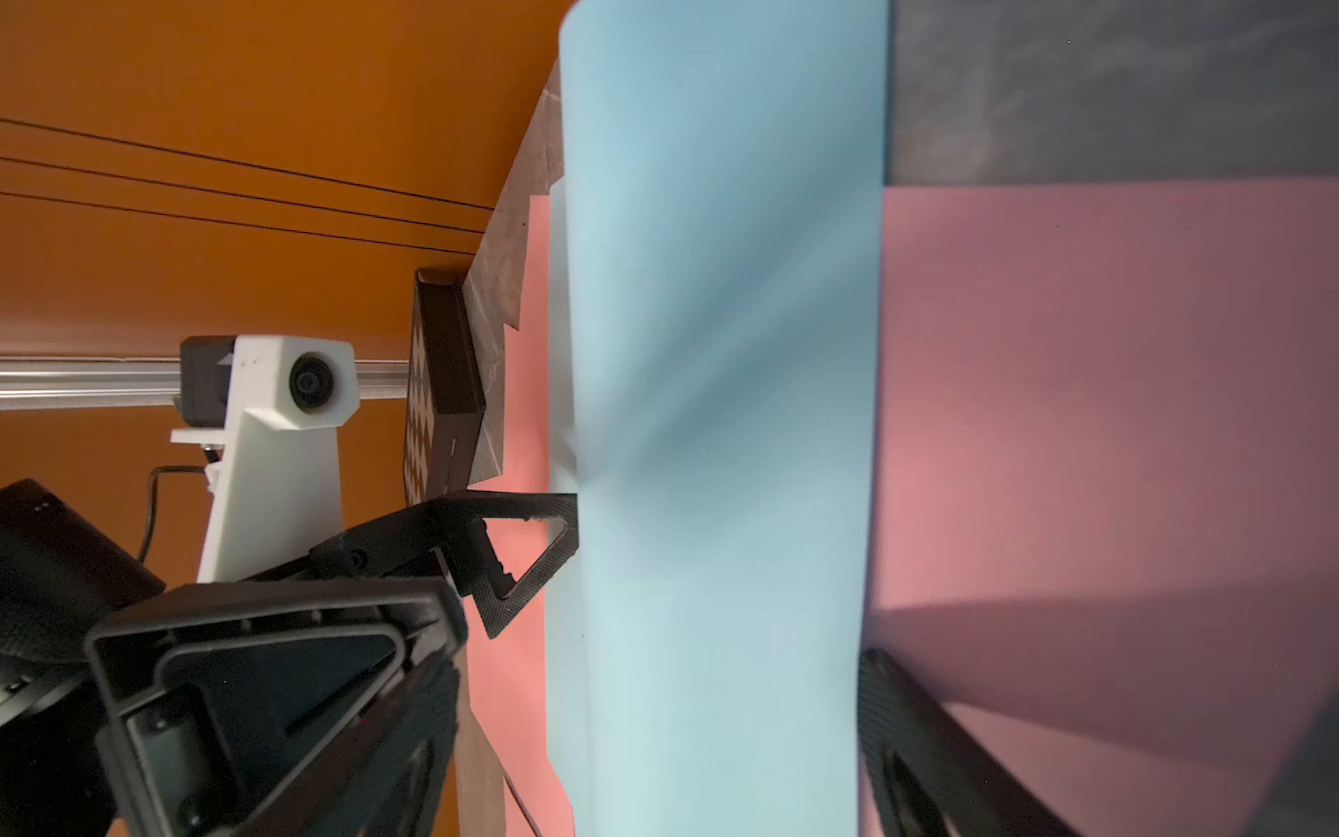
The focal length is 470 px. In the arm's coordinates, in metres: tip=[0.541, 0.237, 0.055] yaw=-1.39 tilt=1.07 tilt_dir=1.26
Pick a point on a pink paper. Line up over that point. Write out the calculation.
Pink paper: pixel (1104, 573)
Where the gripper would land: (796, 625)
Error right in the image ~ 0.056 m
Error up in the image ~ 0.030 m
Image right, in the arm's axes = (cos(yaw), sin(yaw)) = (cos(-1.39), sin(-1.39)) = (0.180, -0.984)
Image up, in the arm's axes = (-sin(yaw), cos(yaw)) = (0.984, 0.180)
Move = error right * image right + error up * image up = 0.056 * (0.180, -0.984) + 0.030 * (0.984, 0.180) = (0.040, -0.050) m
New position = tip + move = (0.541, 0.237) + (0.040, -0.050) = (0.581, 0.187) m
Length of the move = sqrt(0.040**2 + (-0.050)**2) = 0.064 m
Lined up before moving (within 0.02 m)? 0.064 >= 0.02, so no
